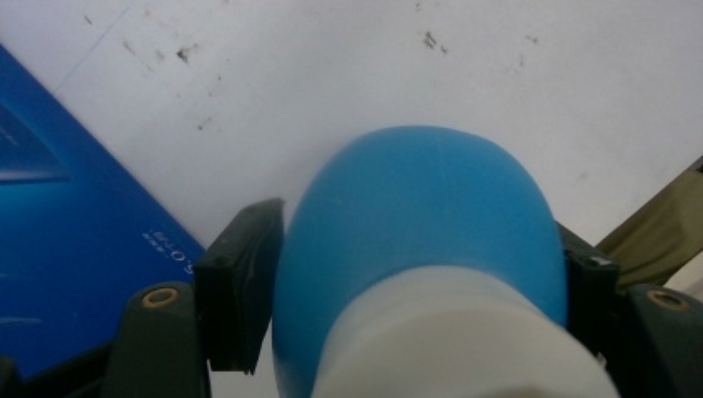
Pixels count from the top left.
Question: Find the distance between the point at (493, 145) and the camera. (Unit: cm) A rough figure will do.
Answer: approx. 21 centimeters

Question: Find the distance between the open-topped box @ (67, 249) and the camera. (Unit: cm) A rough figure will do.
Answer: approx. 14 centimeters

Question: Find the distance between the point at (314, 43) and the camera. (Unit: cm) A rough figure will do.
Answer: approx. 21 centimeters

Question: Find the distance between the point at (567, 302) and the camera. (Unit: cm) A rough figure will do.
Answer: approx. 8 centimeters

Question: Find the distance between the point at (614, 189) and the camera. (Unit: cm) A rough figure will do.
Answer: approx. 22 centimeters

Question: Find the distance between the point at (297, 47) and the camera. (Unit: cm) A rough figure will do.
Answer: approx. 21 centimeters

